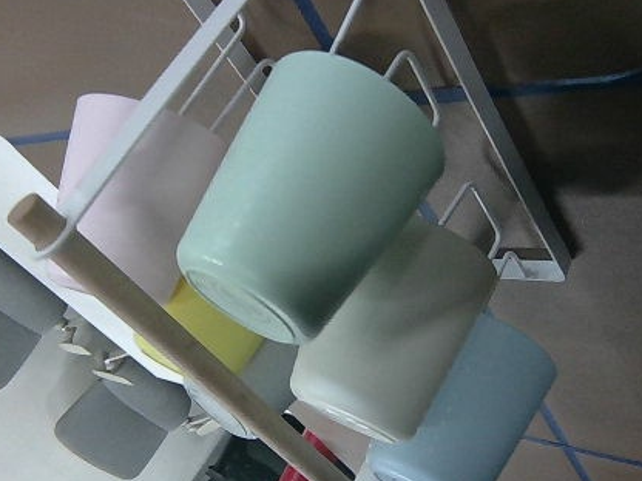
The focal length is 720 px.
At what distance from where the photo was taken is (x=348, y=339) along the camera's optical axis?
284 mm

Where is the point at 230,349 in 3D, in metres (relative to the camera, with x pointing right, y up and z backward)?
(-0.045, -0.055, -0.360)

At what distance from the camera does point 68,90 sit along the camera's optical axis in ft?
1.712

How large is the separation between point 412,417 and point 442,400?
1.44 inches

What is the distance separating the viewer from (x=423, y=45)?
0.335m

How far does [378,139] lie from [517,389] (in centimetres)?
15.5

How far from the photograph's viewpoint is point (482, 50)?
321 millimetres

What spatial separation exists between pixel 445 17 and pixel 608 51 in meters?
0.069

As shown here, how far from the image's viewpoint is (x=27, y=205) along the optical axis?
24.1 centimetres

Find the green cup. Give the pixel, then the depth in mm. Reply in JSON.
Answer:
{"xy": [306, 190], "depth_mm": 230}

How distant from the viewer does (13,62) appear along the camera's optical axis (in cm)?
52.5

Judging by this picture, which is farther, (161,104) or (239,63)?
(239,63)

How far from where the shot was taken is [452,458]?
0.315 metres

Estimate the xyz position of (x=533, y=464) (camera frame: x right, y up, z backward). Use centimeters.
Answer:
(20.9, -22.2, -70.1)

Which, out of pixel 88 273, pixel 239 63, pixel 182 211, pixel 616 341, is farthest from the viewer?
pixel 616 341

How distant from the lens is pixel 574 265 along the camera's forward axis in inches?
16.36

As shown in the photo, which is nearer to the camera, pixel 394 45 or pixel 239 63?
pixel 394 45

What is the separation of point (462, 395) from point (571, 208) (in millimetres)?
123
